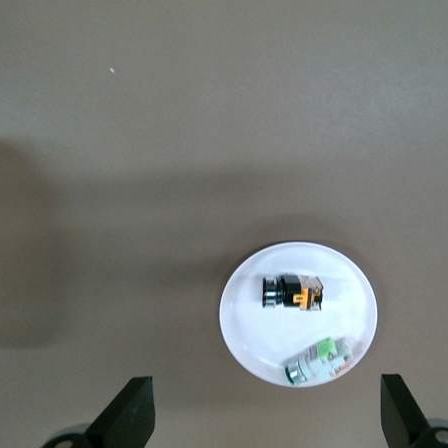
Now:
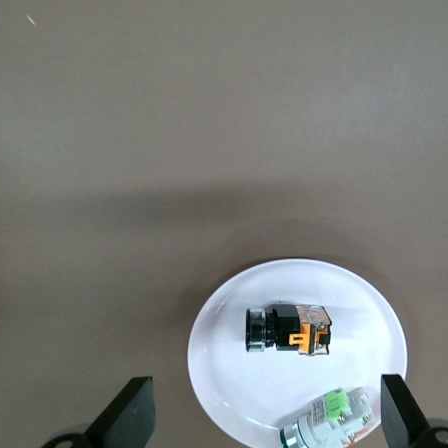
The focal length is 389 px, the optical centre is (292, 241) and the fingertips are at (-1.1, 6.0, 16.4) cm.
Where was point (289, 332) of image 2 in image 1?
[293, 294]
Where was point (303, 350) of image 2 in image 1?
[303, 307]
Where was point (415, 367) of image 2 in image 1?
[383, 322]
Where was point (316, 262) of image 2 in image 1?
[314, 245]
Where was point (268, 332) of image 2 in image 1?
[278, 294]
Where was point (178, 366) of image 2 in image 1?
[212, 319]
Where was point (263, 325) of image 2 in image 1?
[275, 289]
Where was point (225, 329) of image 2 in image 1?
[247, 292]
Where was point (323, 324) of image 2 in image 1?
[317, 288]
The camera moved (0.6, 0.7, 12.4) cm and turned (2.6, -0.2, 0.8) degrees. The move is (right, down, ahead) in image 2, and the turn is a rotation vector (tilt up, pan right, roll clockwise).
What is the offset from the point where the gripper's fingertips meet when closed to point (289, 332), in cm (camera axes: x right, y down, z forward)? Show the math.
Same point in image 1: (293, 294)
Lens distortion: small
Corrected for the turn = (293, 294) rotated by (-2.6, 0.2, -0.8) degrees = (295, 312)
Shift in y = 312 - 332 = -20 px
Pixels from centre = 312 - 241 = 71 px
Depth = (focal length * move down - pixels from centre * move ahead) / shift = (389 * 0.7 - 71 * 12.4) / (-20) = (272.3 - 880.4) / (-20) = -608.1 / (-20) = 30.4 cm
Right of the camera = (x - centre x) * depth / focal length = (289 - 292) * 30.4 / 389 = -0.2 cm
Down from the camera = (y - centre y) * depth / focal length = (332 - 241) * 30.4 / 389 = 7.1 cm
From the fingertips = (right, down, depth) - fingertips = (-0.2, 7.1, 30.4) - (-1.1, 6.0, 16.4) = (0.9, 1.1, 14.0) cm
Would closing now pinch that exact spot? no
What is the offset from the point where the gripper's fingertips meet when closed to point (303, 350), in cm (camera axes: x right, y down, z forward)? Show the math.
Same point in image 1: (303, 307)
Lens distortion: small
Corrected for the turn = (303, 307) rotated by (-2.6, 0.2, -0.8) degrees = (306, 325)
Shift in y = 325 - 350 = -25 px
Pixels from centre = 325 - 241 = 84 px
Depth = (focal length * move down - pixels from centre * move ahead) / shift = (389 * 0.7 - 84 * 12.4) / (-25) = (272.3 - 1041.6) / (-25) = -769.3 / (-25) = 30.8 cm
Right of the camera = (x - centre x) * depth / focal length = (303 - 292) * 30.8 / 389 = 0.9 cm
Down from the camera = (y - centre y) * depth / focal length = (350 - 241) * 30.8 / 389 = 8.6 cm
From the fingertips = (right, down, depth) - fingertips = (0.9, 8.6, 30.8) - (-1.1, 6.0, 16.4) = (2.0, 2.6, 14.4) cm
Would closing now pinch that exact spot? no
